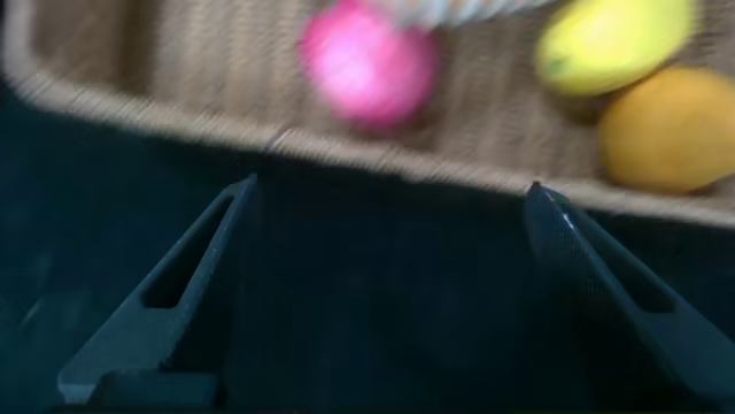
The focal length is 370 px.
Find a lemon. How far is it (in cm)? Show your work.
Position in the image: (611, 39)
Opposite edges: (538, 47), (680, 47)
Size in pixels = 680 - 538 = 142 px
True size: about 7.3 cm
Depth = focal length * true size / size in pixels = 370 * 7.3 / 142 = 19.0 cm
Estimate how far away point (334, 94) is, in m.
0.180
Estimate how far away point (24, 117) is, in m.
0.243
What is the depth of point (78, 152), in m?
0.245
